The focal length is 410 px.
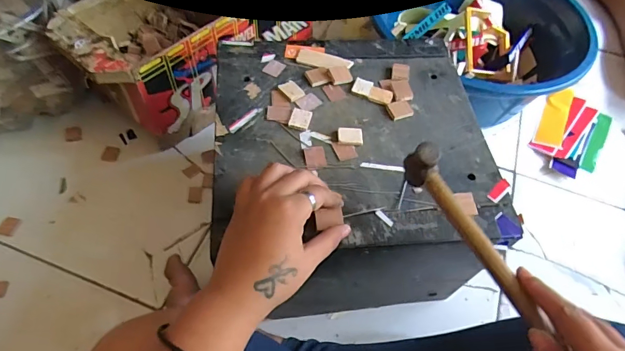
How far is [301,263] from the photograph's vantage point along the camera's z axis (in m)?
0.303

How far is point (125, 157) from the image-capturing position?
63.3 centimetres

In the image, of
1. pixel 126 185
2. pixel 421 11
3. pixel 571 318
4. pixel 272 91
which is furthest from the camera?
pixel 421 11

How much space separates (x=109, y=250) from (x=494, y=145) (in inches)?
24.10

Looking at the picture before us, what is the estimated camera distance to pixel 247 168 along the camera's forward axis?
387 millimetres

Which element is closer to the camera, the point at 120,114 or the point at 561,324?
the point at 561,324

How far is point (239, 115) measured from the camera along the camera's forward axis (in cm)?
42.3

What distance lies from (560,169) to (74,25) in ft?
2.453

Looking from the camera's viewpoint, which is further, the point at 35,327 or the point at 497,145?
the point at 497,145

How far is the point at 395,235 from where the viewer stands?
1.178 ft

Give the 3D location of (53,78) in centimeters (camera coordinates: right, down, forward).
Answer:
(-37.6, -14.1, 59.5)

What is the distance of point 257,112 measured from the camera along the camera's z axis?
42.7 centimetres

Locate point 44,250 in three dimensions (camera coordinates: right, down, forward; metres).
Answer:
(-0.350, 0.099, 0.536)

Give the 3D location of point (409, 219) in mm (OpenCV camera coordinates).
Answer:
(88, 39, 369)

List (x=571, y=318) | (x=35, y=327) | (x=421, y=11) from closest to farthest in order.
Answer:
1. (x=571, y=318)
2. (x=35, y=327)
3. (x=421, y=11)

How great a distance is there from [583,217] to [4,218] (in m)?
0.835

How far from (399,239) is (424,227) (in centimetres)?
2.7

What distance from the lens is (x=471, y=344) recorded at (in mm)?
395

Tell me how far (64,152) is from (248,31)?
33.7 centimetres

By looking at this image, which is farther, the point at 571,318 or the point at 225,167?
the point at 225,167

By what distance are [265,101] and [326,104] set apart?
6.5cm

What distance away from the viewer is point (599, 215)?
62.5 centimetres

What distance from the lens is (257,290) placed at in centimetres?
28.2
